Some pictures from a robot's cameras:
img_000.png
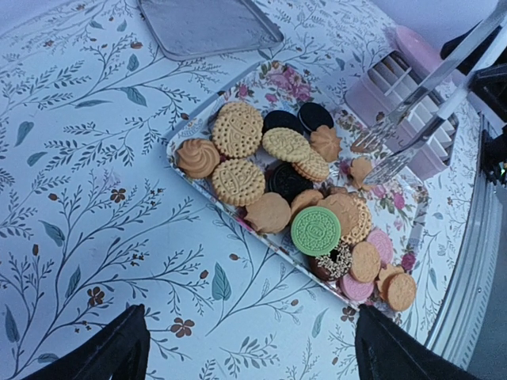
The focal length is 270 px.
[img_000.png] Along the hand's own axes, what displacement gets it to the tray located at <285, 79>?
right by 0.044 m, then up by 0.070 m, then forward by 0.304 m
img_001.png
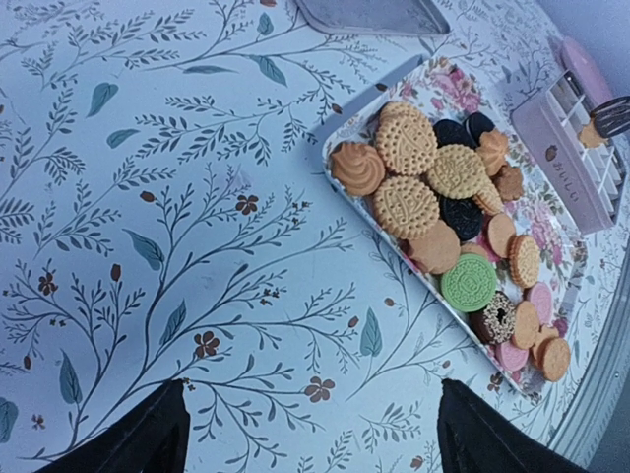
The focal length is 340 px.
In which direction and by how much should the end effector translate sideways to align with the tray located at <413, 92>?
right by 0.093 m
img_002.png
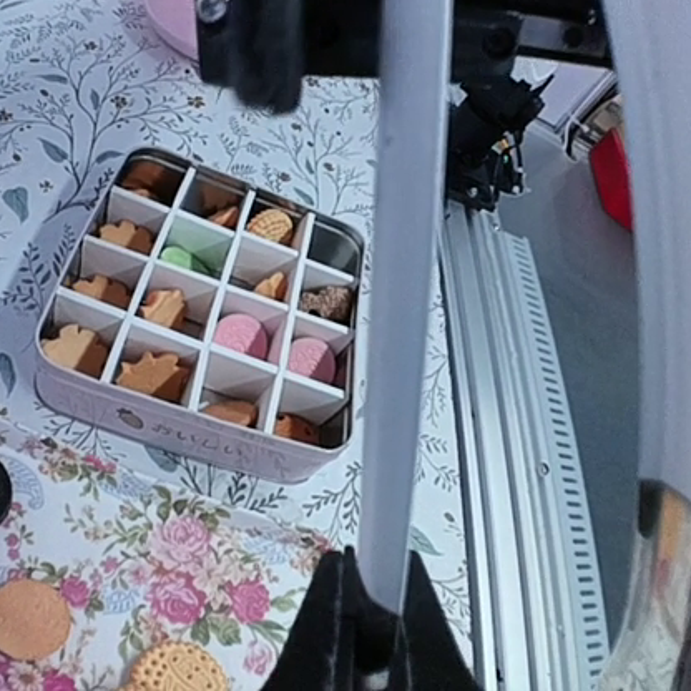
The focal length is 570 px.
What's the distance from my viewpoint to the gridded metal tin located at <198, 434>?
approximately 0.288 m
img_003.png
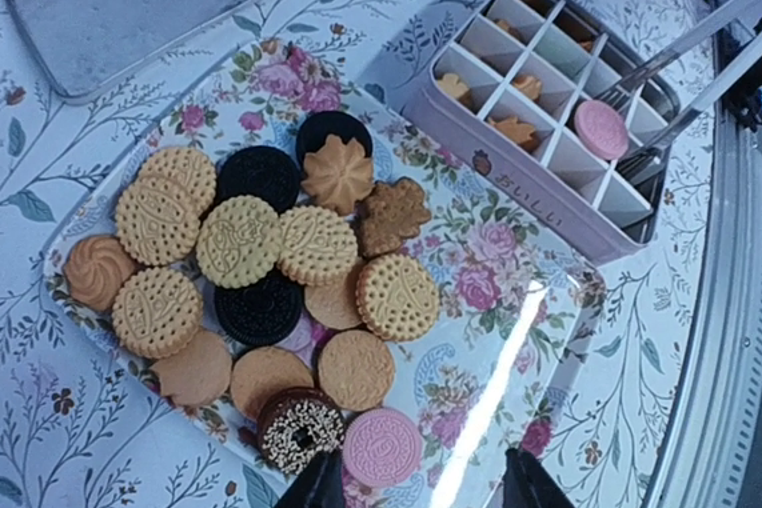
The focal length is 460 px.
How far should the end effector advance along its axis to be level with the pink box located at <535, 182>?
approximately 0.194 m
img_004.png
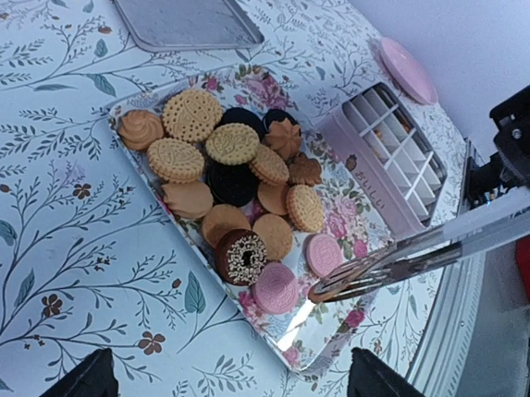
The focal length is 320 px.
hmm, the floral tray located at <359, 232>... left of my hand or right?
right
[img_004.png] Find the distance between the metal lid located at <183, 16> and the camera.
approximately 0.357 m
